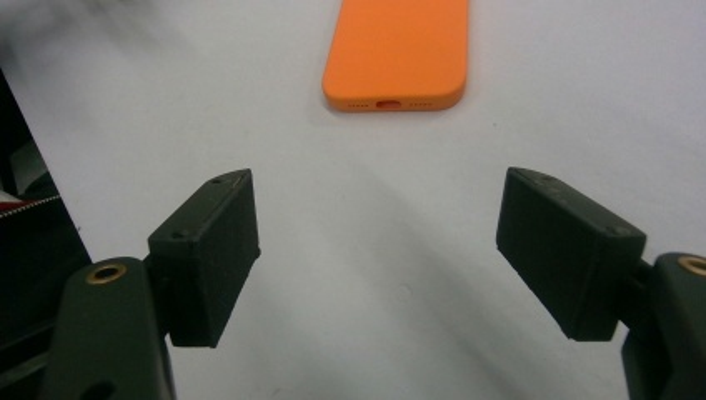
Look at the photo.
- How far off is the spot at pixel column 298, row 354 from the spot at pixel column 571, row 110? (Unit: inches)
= 6.3
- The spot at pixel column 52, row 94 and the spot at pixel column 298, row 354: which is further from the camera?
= spot at pixel column 52, row 94
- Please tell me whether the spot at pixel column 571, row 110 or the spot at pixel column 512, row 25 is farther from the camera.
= spot at pixel column 512, row 25
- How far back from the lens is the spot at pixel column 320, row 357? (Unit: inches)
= 5.4
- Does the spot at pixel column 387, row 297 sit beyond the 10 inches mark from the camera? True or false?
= false
